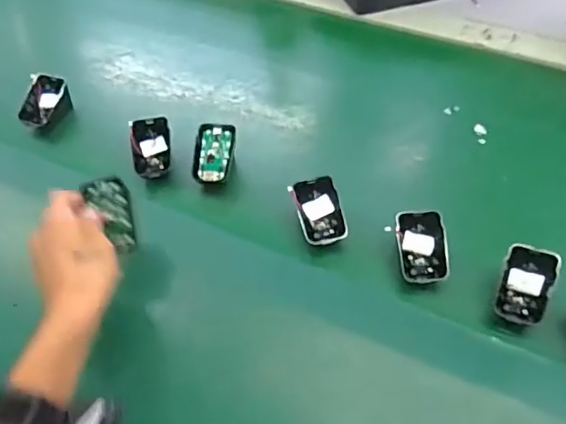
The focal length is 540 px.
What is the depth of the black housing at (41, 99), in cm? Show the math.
Endpoints: (59, 77), (36, 131)
Physical size ≈ 7.3 cm
Size in the image = √((59 - 36)² + (131 - 77)²) = 59 px
Depth = focal length × physical size / size in the image = 540 × 7.3 / 59 = 66.8 cm
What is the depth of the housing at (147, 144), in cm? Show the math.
Endpoints: (148, 118), (155, 180)
Physical size ≈ 7.0 cm
Size in the image = √((155 - 148)² + (180 - 118)²) = 62 px
Depth = focal length × physical size / size in the image = 540 × 7.0 / 62 = 61.0 cm
